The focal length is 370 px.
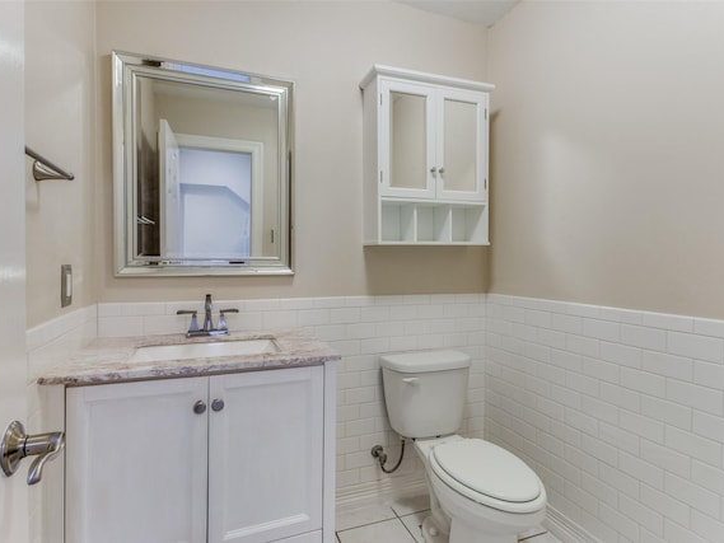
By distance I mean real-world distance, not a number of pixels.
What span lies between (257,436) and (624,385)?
1.36 meters

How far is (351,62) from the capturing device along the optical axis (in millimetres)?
1838

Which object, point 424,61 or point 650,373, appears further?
point 424,61

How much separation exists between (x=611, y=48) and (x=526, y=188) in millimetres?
627

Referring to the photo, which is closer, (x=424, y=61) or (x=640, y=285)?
(x=640, y=285)

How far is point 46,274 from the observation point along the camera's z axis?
1040mm

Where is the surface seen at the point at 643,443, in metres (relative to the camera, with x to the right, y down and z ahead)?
(1.01, 0.62, 1.38)

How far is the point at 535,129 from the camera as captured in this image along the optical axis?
183cm

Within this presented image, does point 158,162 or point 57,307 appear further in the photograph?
point 158,162

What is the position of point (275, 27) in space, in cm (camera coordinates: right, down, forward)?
(-40, -112, 171)

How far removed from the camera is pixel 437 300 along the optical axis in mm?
2035

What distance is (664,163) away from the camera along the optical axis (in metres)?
1.33

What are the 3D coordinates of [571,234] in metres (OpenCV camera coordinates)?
(0.91, -0.16, 1.66)

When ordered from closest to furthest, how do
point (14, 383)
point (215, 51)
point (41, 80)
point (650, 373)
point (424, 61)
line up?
point (14, 383) < point (41, 80) < point (650, 373) < point (215, 51) < point (424, 61)

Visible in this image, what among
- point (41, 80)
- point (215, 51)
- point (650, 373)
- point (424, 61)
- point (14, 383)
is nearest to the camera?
point (14, 383)

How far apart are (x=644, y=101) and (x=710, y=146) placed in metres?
0.30

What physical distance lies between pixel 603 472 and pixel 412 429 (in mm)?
760

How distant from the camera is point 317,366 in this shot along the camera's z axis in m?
1.29

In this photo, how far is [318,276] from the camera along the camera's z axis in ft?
5.90

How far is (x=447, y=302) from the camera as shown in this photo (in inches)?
80.9

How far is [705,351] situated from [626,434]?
1.41 ft

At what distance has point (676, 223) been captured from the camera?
1298 millimetres

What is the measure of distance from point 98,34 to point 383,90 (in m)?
1.18
